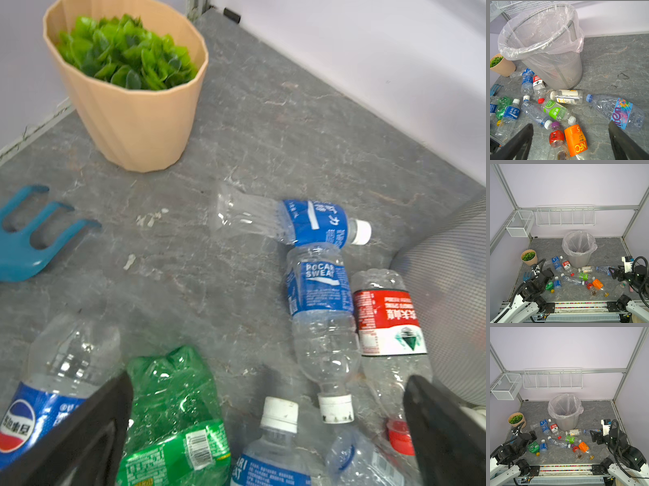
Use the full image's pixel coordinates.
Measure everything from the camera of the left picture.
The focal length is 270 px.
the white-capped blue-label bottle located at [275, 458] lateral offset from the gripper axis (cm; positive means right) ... +1.5
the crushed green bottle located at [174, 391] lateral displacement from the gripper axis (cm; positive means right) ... -6.8
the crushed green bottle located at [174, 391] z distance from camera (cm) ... 22.4
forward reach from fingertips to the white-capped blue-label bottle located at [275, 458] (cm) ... 6.0
